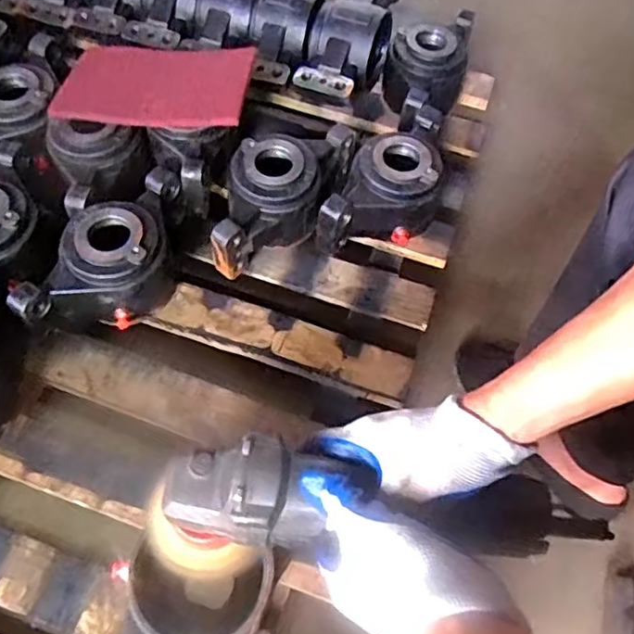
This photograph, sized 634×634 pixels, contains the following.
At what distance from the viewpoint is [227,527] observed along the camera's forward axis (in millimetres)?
423

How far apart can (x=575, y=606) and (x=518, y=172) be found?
25.05 inches

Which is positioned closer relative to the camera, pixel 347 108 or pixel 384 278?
pixel 384 278

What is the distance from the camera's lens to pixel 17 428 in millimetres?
634

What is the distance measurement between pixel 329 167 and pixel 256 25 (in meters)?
0.274

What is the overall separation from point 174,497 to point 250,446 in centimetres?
7.0

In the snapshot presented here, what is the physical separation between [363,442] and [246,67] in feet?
1.748

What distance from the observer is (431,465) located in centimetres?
39.3

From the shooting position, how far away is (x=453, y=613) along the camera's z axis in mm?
305

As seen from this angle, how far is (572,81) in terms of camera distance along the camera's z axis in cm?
115.2

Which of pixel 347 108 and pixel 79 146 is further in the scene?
pixel 347 108

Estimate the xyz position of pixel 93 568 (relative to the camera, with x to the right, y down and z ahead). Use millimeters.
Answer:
(-211, 237, 586)

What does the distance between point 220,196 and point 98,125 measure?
0.571 ft

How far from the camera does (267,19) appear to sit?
864mm

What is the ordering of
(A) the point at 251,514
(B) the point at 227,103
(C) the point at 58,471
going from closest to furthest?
(A) the point at 251,514 → (C) the point at 58,471 → (B) the point at 227,103

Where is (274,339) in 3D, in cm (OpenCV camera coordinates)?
(-4.8, 2.6, 70.9)

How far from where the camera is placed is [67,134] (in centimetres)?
73.1

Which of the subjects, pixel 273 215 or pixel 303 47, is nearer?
pixel 273 215

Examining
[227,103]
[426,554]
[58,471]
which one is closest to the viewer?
[426,554]

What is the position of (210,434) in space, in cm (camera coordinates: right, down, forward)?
(-11.2, 12.3, 65.3)

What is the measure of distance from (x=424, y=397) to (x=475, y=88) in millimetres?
488

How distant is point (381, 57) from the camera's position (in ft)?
3.090

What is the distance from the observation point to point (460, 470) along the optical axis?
1.279 ft
